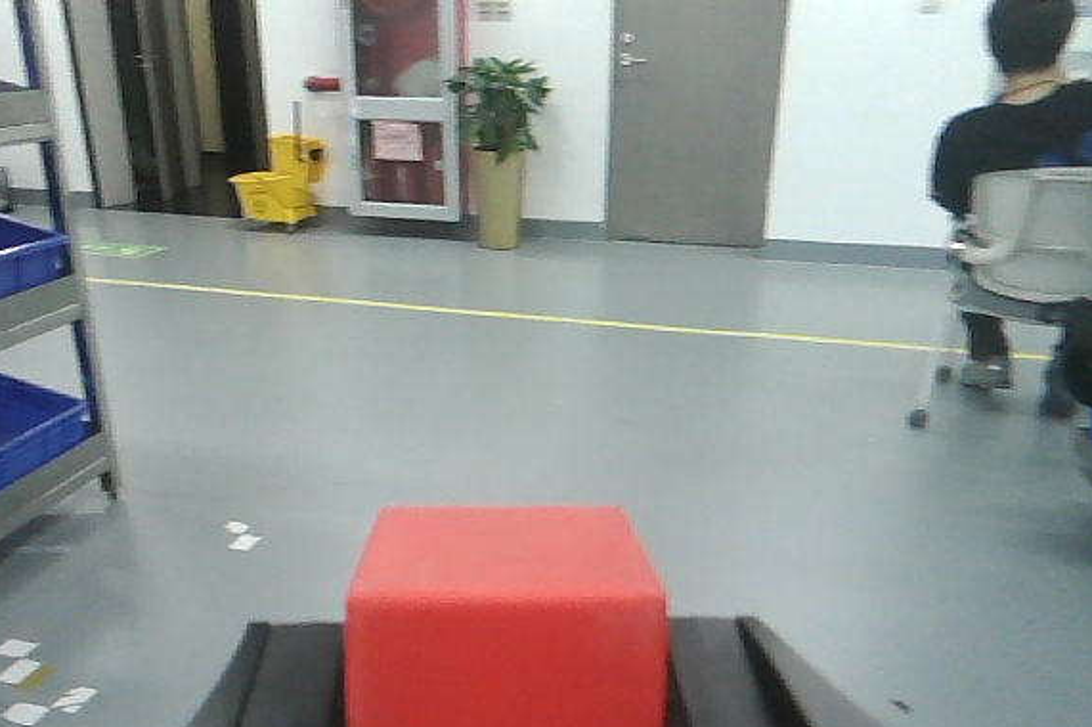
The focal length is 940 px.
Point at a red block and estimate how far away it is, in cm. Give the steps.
Position in the image: (507, 630)
Opposite edges: (347, 695), (664, 695)
Size in pixels = 664 − 347 = 317 px
Real size ≈ 3.2 cm
Distance from the camera = focal length × real size / size in pixels = 940 × 3.2 / 317 = 9.5 cm
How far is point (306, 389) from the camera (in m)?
3.067
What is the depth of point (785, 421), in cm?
284.7
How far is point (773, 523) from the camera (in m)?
2.269
